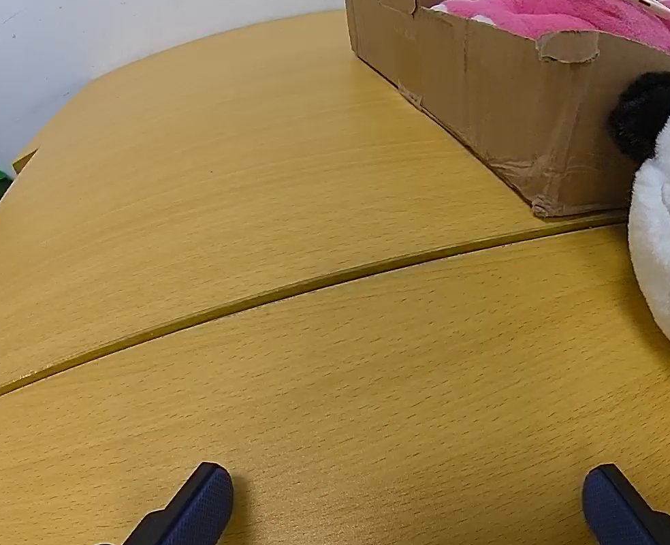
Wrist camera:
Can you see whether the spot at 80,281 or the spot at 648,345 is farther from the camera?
Farther: the spot at 80,281

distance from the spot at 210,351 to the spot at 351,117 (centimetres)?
Roughly 19.8cm in a straight line.

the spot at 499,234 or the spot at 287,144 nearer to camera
The spot at 499,234, by the look of it.

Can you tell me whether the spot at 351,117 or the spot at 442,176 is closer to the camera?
The nearer one is the spot at 442,176.

